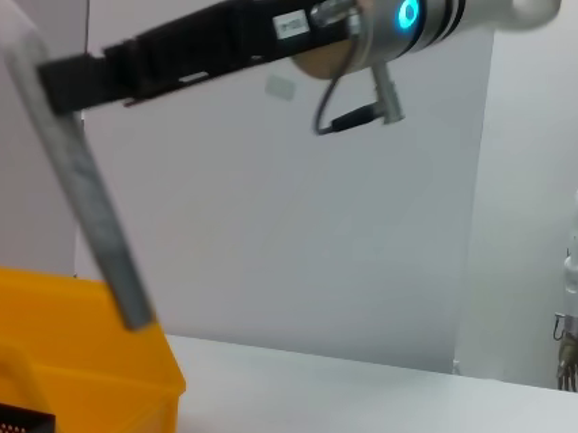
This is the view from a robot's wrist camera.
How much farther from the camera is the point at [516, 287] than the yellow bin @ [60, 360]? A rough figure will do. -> 179cm
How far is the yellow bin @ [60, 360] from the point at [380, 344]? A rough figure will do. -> 38cm
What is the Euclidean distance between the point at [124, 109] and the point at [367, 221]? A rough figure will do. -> 27cm
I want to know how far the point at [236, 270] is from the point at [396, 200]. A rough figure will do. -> 18cm
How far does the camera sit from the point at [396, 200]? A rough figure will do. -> 81cm
